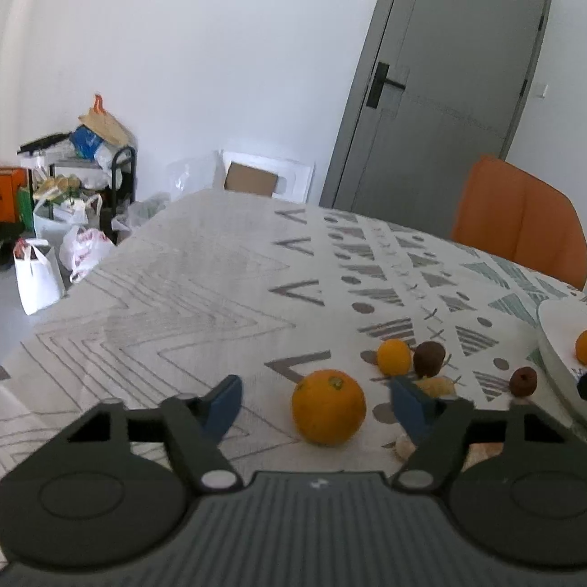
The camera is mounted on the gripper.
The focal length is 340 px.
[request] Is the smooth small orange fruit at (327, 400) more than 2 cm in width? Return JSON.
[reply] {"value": true}
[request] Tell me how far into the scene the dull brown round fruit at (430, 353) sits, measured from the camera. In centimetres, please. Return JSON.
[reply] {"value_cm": 22.2}
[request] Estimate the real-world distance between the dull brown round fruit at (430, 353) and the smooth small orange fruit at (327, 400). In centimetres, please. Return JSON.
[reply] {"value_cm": 9.9}
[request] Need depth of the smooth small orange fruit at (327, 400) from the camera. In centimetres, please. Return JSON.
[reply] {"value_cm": 15.6}
